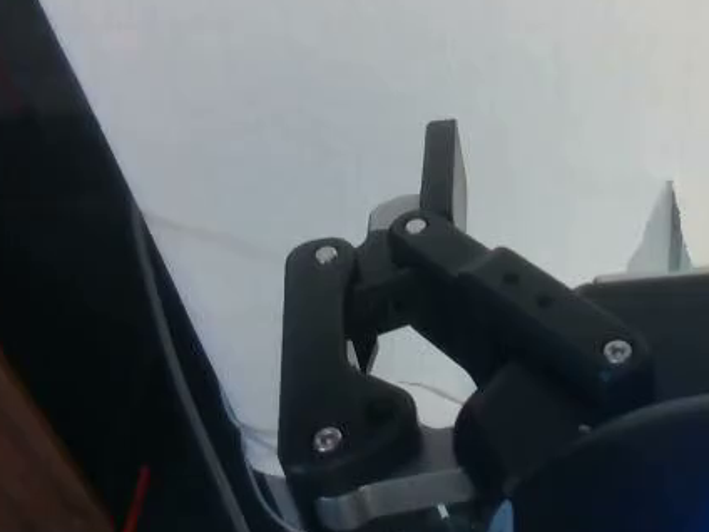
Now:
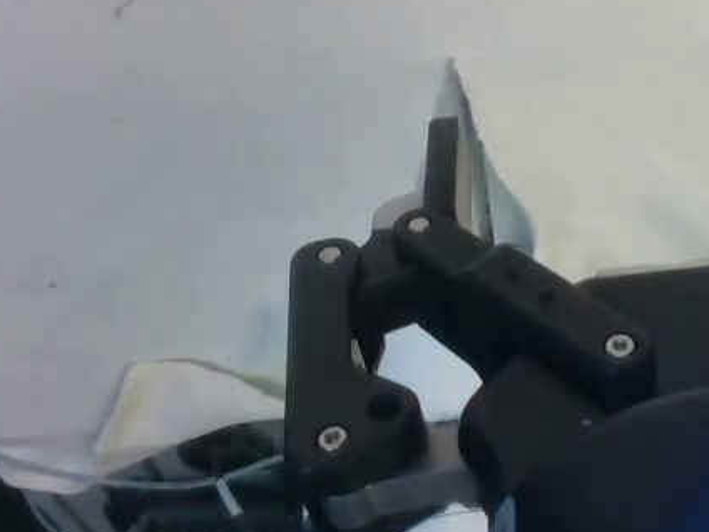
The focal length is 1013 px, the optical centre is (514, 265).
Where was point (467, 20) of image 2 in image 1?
[688, 153]
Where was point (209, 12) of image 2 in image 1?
[506, 134]
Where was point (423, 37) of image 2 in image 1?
[653, 162]
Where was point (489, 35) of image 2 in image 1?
[702, 165]
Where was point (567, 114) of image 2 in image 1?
out of view
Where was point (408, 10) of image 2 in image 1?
[646, 143]
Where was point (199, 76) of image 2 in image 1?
[488, 176]
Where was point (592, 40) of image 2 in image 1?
out of view
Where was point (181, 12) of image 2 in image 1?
[487, 132]
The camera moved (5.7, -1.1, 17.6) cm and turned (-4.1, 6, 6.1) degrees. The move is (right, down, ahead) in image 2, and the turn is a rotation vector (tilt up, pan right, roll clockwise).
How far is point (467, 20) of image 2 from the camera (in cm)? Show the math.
In image 1: (688, 153)
Lens distortion: small
With the camera's turn undone = (688, 153) rotated by (4.1, -6, -6.1) degrees = (565, 68)
Parallax in x = 565 - 467 = 98 px
Pixels from centre = 565 - 514 = 51 px
Depth = (focal length * move right - pixels from centre * move ahead) / parallax = (1013 * 5.7 - 51 * 17.6) / 98 = (5774.1 - 897.6) / 98 = 4876.5 / 98 = 49.8 cm
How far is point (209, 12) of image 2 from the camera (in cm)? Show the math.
In image 1: (506, 134)
Lens distortion: small
With the camera's turn undone = (506, 134) rotated by (4.1, -6, -6.1) degrees = (381, 66)
Parallax in x = 381 - 209 = 172 px
Pixels from centre = 381 - 514 = -133 px
Depth = (focal length * move right - pixels from centre * move ahead) / parallax = (1013 * 5.7 - (-133) * 17.6) / 172 = (5774.1 - (-2340.8)) / 172 = 8114.9 / 172 = 47.2 cm
